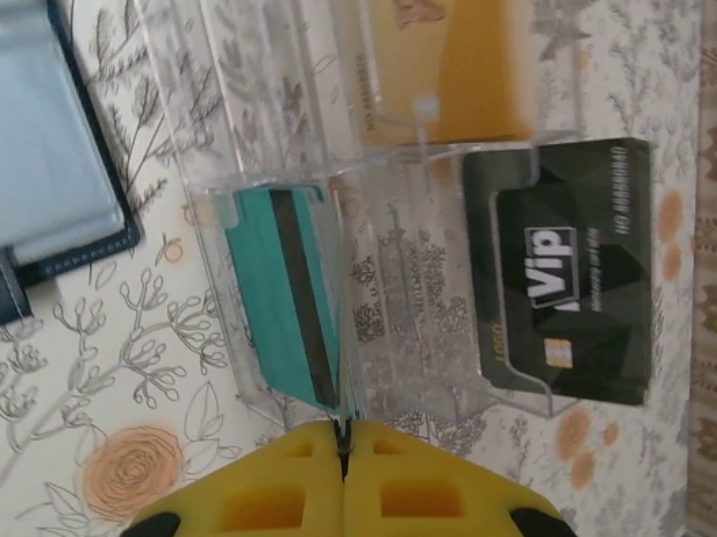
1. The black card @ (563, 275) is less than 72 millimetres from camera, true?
No.
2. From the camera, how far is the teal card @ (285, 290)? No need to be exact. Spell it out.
One hundred ninety-two millimetres.
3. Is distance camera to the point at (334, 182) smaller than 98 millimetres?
No.
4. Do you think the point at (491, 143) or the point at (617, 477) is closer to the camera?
The point at (491, 143).
